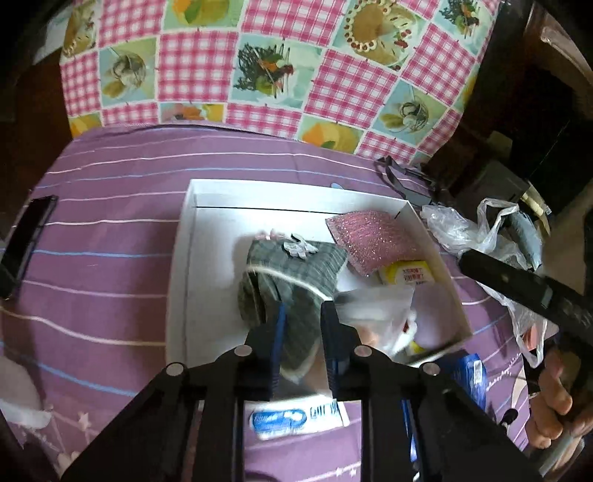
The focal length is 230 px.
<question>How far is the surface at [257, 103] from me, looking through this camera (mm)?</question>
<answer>305 mm</answer>
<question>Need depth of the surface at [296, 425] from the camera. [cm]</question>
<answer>13.0 cm</answer>
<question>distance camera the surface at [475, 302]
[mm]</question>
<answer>257 mm</answer>
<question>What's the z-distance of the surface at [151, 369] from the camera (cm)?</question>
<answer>12.7 cm</answer>
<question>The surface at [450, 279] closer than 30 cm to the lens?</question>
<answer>yes</answer>
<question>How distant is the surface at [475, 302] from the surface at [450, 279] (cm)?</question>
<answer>11.2 cm</answer>
